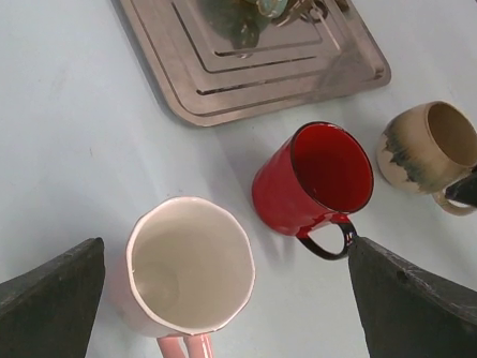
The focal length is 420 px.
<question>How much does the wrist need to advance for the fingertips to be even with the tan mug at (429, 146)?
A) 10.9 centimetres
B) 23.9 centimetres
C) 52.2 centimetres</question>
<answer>B</answer>
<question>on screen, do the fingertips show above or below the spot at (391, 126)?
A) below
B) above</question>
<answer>A</answer>
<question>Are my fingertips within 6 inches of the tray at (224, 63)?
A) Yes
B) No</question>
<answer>B</answer>
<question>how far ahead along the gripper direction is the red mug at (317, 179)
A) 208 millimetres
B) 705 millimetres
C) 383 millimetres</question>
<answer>A</answer>
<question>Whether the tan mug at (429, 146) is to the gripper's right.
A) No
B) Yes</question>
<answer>B</answer>
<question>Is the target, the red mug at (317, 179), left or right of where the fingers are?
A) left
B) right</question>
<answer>B</answer>
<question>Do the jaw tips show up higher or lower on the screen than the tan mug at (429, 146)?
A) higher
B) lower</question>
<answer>B</answer>
